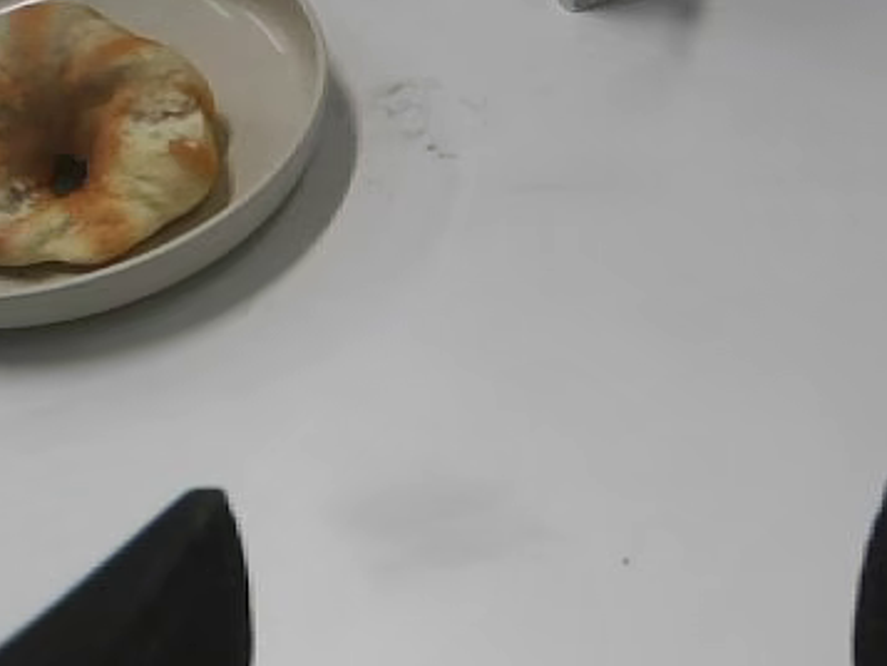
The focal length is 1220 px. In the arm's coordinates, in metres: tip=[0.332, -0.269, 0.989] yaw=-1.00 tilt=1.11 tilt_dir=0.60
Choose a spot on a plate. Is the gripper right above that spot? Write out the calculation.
Plate: at (282, 26)
Going straight down, the gripper lands: below the picture
Gap right in the picture ≈ -0.113 m
Gap up in the picture ≈ 0.345 m
Picture right, in the arm's axes = (cos(yaw), sin(yaw)) = (cos(-1.00), sin(-1.00)) = (0.540, -0.841)
Picture up, in the arm's axes = (-sin(yaw), cos(yaw)) = (0.841, 0.540)
Move = gap right × picture right + gap up × picture up = -0.113 × (0.540, -0.841) + 0.345 × (0.841, 0.540) = (0.229, 0.281) m
Goal = tip + move = (0.332, -0.269) + (0.229, 0.281) = (0.561, 0.012) m
Length of the move = √(0.229² + 0.281²) = 0.362 m
Lined up (within 0.02 m)? 0.362 ≥ 0.02, so no
